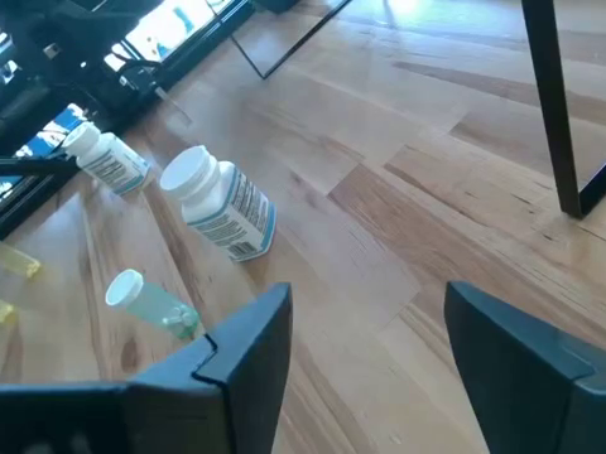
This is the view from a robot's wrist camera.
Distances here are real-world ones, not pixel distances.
point (171, 68) distance from point (192, 324) ... 0.507 metres
point (52, 370) depth (from camera) ... 0.378 metres
distance from point (590, 226) to point (424, 284) ... 0.091 metres
sensor-to-point (192, 324) distance ... 0.312 metres
straight-line distance point (81, 249) to point (52, 370) ... 0.156 metres
